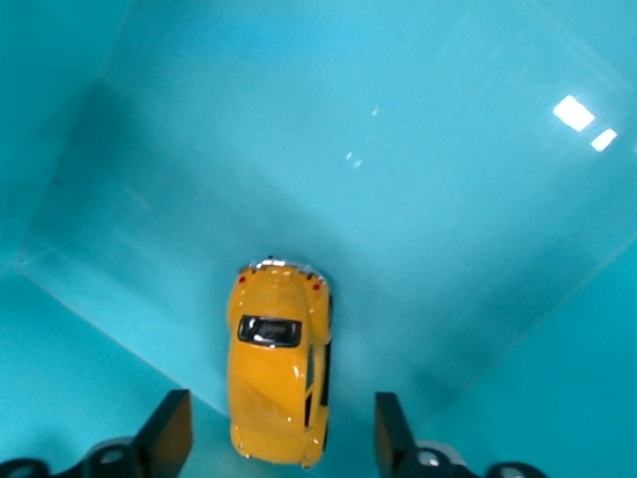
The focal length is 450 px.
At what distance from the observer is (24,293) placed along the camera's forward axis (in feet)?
0.741

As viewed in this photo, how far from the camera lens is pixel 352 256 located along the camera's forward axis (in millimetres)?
211

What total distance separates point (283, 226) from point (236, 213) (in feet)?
0.077

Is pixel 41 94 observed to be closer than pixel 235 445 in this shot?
Yes

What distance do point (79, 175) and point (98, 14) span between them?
0.075 metres

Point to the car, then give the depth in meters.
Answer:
(279, 365), 0.193 meters

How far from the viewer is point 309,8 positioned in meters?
0.180

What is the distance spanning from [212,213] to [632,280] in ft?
0.596

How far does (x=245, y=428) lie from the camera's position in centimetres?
21.0

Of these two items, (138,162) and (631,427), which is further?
(138,162)

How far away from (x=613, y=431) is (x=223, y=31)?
207 millimetres

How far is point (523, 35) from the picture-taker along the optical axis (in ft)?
0.566

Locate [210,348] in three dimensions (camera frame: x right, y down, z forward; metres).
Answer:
(-0.058, 0.059, 0.239)

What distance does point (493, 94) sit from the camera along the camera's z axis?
18.0cm

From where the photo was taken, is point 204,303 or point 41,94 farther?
point 204,303

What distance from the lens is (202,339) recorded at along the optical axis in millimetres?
237

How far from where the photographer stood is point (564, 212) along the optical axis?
7.50 inches

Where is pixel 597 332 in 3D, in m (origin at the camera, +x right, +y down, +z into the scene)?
(0.110, 0.037, 0.176)
